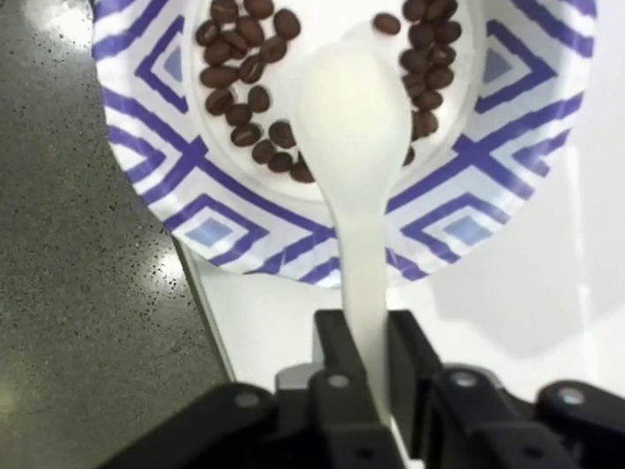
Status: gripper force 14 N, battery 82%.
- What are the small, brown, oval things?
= They are coffee beans.
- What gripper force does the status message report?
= The reported gripper force is 14 N.
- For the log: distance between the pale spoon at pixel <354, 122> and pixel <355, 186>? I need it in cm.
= 1.8
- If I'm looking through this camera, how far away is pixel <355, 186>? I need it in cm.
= 17.7
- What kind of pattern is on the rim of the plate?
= The rim has a geometric pattern of purple-blue lines and diamond shapes.
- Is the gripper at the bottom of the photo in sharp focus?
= No, it's somewhat blurry.
